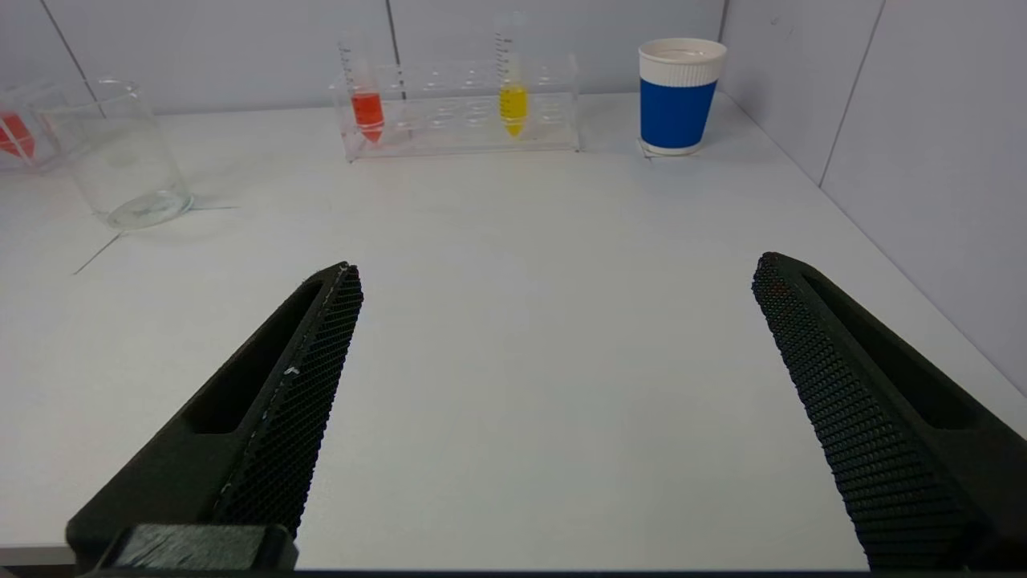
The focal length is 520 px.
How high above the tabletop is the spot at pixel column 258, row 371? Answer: Its height is 14.8 centimetres.
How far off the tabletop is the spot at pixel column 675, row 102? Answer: Its height is 5.4 centimetres.
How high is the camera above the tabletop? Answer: The camera is at 21.4 centimetres.
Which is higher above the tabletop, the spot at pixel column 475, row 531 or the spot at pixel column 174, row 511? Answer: It's the spot at pixel column 174, row 511.
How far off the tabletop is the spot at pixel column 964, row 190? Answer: Its height is 6.6 centimetres.
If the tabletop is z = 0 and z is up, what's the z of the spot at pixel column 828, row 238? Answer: Its height is 0.0 centimetres.
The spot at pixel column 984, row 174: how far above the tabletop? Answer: It's 7.9 centimetres up.
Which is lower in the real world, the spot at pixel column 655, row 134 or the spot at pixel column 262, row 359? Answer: It's the spot at pixel column 655, row 134.
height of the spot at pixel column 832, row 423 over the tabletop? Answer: Its height is 13.9 centimetres.
